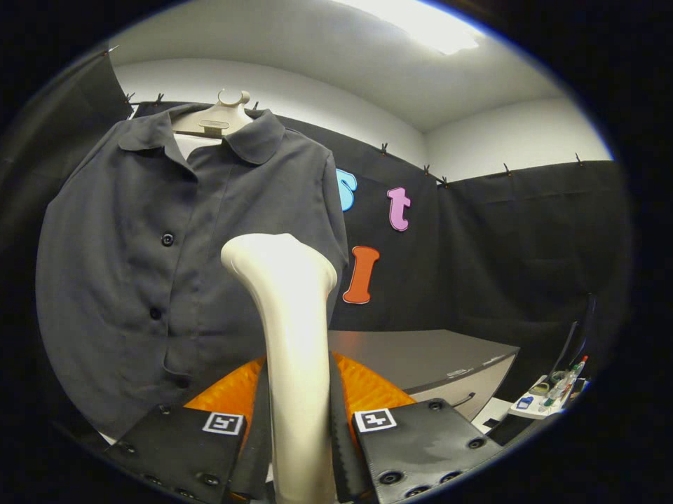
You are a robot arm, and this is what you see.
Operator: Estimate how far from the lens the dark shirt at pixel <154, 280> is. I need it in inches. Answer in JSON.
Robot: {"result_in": 7.5}
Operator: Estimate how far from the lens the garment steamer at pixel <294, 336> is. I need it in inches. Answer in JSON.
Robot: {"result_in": 4.3}
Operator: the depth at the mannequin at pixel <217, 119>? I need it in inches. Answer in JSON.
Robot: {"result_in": 10.9}
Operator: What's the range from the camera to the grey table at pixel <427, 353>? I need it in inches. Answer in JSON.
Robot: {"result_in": 16.8}
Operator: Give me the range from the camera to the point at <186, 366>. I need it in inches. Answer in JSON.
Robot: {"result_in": 7.4}
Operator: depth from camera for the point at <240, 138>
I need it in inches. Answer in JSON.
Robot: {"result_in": 9.8}
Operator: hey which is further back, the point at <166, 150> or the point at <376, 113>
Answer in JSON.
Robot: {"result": "point at <376, 113>"}
